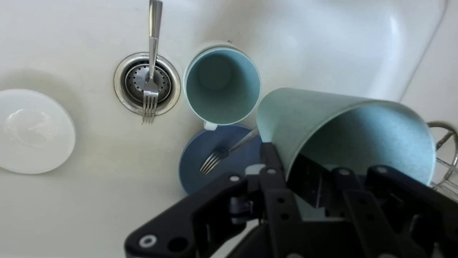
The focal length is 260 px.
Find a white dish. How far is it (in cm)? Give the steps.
Position in the image: (33, 132)
Edge pixels: (37, 92), (37, 173)
Span in the image = 173 - 92 = 81 px
Physical span ≈ 13.7 cm
Depth = focal length × physical span / span in the image = 260 × 13.7 / 81 = 44.0 cm
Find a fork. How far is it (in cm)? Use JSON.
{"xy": [152, 68], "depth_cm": 45.1}
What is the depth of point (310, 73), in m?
0.483
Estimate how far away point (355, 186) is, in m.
0.113
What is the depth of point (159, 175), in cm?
52.7
